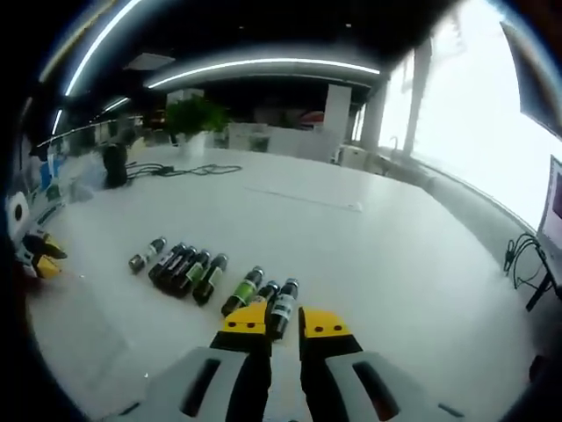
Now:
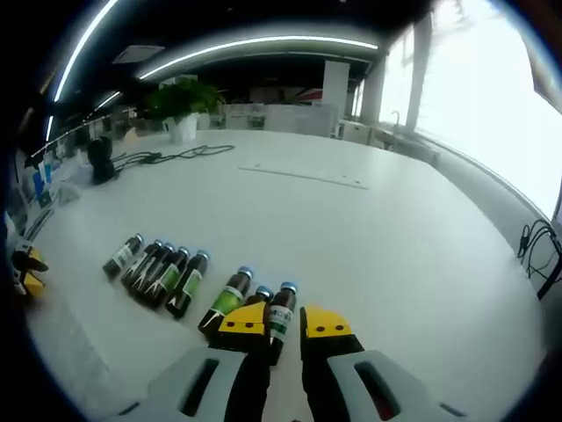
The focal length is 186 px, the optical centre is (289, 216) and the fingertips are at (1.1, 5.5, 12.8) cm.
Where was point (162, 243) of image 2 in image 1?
[186, 245]
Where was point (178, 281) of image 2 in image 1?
[204, 275]
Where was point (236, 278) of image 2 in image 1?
[251, 274]
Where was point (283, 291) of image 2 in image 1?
[288, 285]
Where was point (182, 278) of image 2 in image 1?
[207, 272]
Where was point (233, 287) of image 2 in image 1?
[249, 280]
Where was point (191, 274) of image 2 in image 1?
[215, 270]
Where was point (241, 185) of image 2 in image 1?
[250, 204]
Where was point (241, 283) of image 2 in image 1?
[255, 278]
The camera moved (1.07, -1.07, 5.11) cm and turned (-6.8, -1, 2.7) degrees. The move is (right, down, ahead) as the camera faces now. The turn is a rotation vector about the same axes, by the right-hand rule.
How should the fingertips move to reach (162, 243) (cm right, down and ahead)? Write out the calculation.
In image 1: (186, 245)
Lens distortion: too large to triangulate
Depth by eye ≈ 17.1 cm
Right of the camera ≈ -14.2 cm
Down from the camera ≈ 3.0 cm
From the fingertips = (right, down, depth) - fingertips = (-14.2, 3.0, 17.1) - (1.1, 5.5, 12.8) = (-15.3, -2.5, 4.3) cm
Between the fingers? no
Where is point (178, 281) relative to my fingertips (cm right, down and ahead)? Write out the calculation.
In image 1: (204, 275)
Lens distortion: too large to triangulate
Depth by eye ≈ 13.5 cm
Right of the camera ≈ -9.8 cm
Down from the camera ≈ 5.8 cm
From the fingertips = (right, down, depth) - fingertips = (-9.8, 5.8, 13.5) - (1.1, 5.5, 12.8) = (-10.9, 0.3, 0.7) cm
Between the fingers? no
